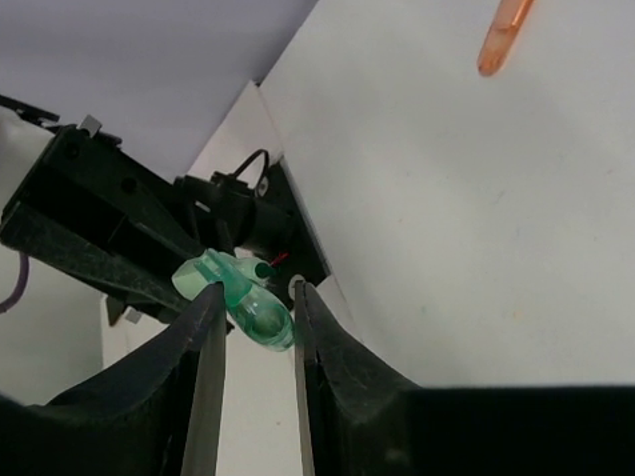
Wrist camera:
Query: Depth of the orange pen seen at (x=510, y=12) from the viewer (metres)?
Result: Roughly 0.46 m from the viewpoint.
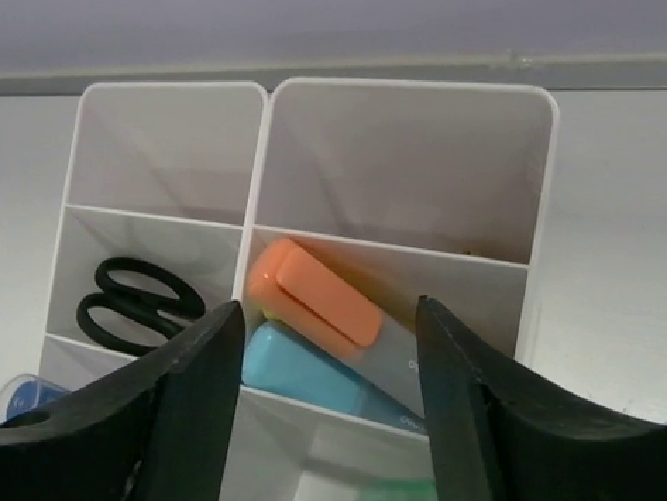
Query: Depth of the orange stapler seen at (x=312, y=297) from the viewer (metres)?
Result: Roughly 0.18 m from the viewpoint.
